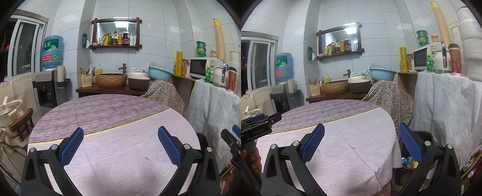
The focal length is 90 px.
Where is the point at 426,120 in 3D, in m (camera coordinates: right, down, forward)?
(0.491, 0.174, 0.564)

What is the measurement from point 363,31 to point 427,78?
47.09 inches

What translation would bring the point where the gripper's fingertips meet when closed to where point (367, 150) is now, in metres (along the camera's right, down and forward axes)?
(0.016, 0.122, 0.119)

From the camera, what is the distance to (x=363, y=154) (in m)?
0.23

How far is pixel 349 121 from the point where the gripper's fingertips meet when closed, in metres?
0.32

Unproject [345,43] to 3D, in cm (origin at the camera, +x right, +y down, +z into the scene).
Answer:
(-23.4, -79.1, 117.7)

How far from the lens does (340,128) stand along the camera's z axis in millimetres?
373

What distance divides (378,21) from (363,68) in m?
0.88

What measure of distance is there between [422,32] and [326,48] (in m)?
1.35

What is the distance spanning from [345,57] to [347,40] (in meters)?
0.28

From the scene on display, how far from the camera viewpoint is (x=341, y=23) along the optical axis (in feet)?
3.83

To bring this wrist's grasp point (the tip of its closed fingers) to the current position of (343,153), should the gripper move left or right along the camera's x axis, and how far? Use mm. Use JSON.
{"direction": "left", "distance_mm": 56}

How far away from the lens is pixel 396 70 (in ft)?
4.38

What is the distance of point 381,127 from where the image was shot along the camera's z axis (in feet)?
1.17

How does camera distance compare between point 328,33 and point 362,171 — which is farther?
point 328,33

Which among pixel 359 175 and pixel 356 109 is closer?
pixel 359 175

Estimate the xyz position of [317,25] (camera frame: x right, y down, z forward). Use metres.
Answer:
(-0.802, -1.299, 1.141)

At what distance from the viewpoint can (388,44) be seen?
123.4cm

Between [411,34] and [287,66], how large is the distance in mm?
1702

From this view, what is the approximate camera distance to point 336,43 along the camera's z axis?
1.22 metres

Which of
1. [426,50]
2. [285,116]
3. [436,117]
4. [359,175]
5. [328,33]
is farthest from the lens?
[328,33]

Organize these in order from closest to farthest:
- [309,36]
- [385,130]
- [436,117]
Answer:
1. [385,130]
2. [436,117]
3. [309,36]

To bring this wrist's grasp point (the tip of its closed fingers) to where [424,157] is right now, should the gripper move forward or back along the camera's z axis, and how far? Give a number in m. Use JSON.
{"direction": "back", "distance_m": 0.083}

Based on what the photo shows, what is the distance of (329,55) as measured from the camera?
1.24 metres

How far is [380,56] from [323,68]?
0.94 meters

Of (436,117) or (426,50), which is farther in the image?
(426,50)

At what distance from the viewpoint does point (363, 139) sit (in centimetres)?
29.6
